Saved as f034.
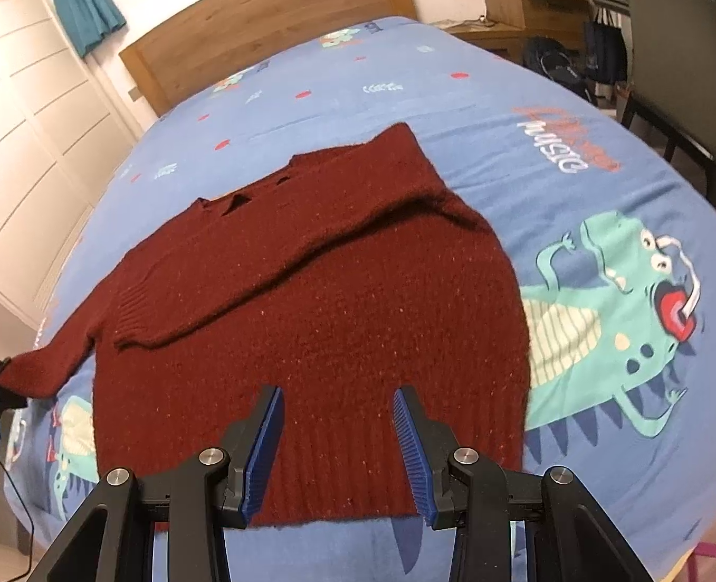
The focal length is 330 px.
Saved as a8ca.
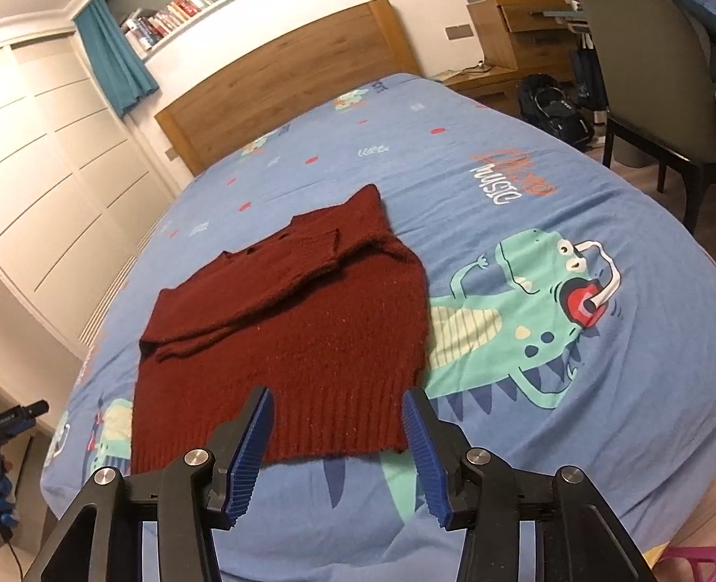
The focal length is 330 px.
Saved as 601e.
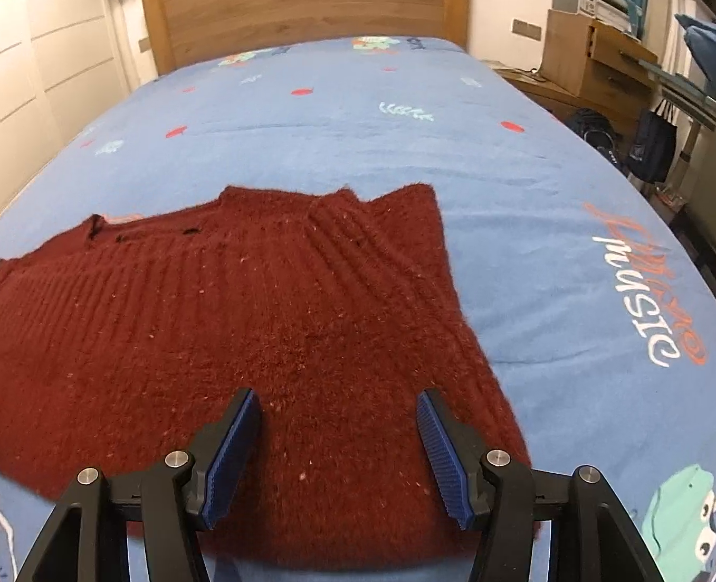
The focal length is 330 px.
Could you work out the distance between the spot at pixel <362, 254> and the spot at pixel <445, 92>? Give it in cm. 56.3 centimetres
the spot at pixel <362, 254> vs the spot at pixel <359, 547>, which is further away The spot at pixel <362, 254>
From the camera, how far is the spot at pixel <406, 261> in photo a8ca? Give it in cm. 40.9 centimetres
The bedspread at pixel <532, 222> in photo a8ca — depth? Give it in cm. 38.0 centimetres
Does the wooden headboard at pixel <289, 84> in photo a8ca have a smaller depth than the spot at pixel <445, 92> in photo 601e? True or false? False
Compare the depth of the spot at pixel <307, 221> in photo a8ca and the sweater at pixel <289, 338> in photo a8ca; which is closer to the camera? The sweater at pixel <289, 338> in photo a8ca
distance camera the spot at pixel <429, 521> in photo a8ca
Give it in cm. 21.2 centimetres
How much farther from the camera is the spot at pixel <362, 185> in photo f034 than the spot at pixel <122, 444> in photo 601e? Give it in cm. 25.0 centimetres
